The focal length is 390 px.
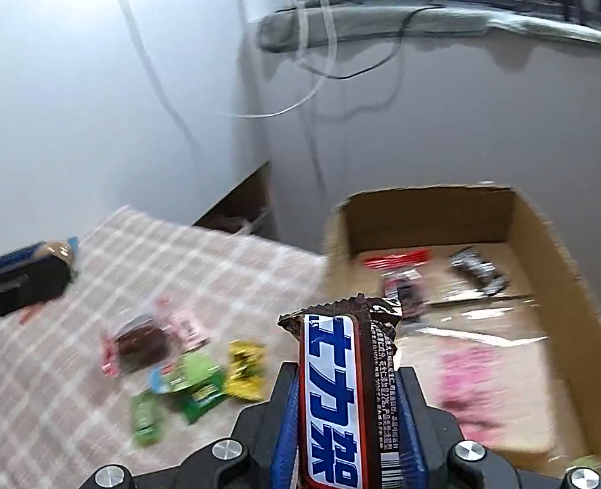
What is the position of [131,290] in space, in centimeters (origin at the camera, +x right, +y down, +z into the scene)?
(-18.1, 4.6, 38.8)

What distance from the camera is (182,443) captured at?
24.6 cm

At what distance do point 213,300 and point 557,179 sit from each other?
1.860ft

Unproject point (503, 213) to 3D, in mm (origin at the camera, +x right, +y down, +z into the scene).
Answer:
(186, -32, 327)

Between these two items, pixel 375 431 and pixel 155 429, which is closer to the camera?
pixel 375 431

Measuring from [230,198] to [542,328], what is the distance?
773 millimetres

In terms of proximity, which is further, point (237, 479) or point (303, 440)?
point (303, 440)

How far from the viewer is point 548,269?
10.17 inches

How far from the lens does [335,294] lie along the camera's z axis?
10.57 inches

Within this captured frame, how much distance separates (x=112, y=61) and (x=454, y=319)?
0.561 meters

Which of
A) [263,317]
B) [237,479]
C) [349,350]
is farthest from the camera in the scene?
[263,317]

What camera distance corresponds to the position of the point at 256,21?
685mm

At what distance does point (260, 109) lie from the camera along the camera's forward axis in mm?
805

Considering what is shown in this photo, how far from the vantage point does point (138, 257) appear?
435 mm

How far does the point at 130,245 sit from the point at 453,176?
54.3 centimetres

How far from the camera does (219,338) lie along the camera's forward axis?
1.045 feet

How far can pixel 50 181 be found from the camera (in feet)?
1.483

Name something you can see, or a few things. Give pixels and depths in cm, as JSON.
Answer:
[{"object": "pink-printed bread pack", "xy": [474, 389], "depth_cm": 19.4}, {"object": "box", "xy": [594, 345], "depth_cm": 18.9}, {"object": "yellow candy", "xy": [246, 372], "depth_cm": 27.7}]
